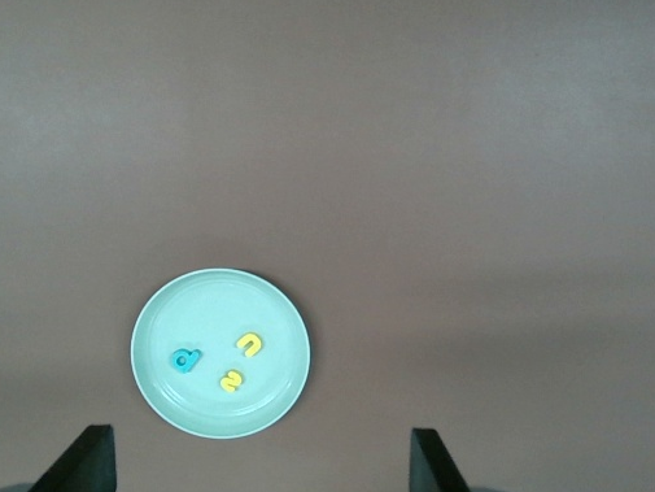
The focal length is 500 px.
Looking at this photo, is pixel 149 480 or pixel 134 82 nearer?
pixel 134 82

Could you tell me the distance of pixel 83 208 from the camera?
1.786 ft

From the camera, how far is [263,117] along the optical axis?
54.3 centimetres

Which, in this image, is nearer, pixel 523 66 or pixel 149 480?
pixel 523 66

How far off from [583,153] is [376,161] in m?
0.228

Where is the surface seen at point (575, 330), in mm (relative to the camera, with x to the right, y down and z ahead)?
(287, 98, 594)

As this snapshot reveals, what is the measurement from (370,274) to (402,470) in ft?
0.807

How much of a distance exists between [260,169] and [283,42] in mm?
136

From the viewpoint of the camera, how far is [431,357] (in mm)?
589

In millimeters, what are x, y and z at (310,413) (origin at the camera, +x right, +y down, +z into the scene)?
(-20, 198, 591)

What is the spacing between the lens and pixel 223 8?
526 mm

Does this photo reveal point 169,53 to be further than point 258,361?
No

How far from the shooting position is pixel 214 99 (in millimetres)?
537

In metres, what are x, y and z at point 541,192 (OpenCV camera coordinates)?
(0.237, -0.059, 0.571)

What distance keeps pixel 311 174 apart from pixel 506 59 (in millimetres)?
242

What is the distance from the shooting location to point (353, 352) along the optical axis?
1.913ft

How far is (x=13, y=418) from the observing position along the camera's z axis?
1.877 feet

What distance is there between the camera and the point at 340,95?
0.545m

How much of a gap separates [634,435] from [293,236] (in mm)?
475

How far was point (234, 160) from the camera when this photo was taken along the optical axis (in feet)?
1.795

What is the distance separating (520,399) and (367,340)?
0.197 meters
